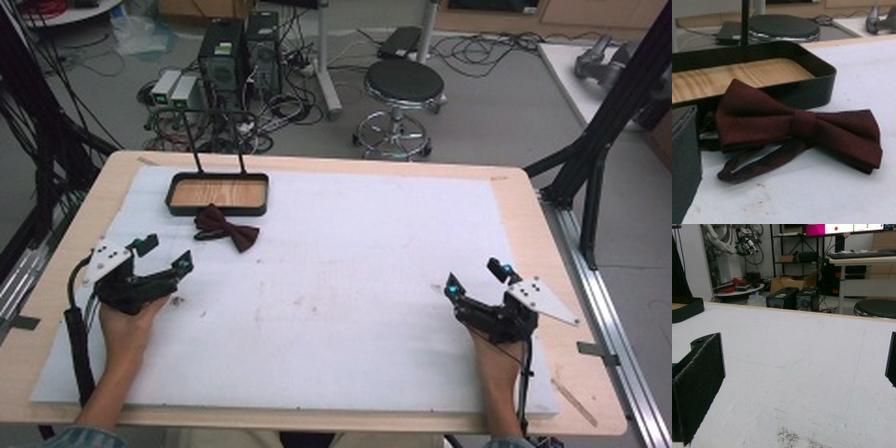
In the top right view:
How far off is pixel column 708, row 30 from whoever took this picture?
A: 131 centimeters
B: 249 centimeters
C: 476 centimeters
B
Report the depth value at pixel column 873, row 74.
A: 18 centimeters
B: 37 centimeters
B
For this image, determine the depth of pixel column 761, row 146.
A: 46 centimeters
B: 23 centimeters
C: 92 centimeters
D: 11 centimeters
B
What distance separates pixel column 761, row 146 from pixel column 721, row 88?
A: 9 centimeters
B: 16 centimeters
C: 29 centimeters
A
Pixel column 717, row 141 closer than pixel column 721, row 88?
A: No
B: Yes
B
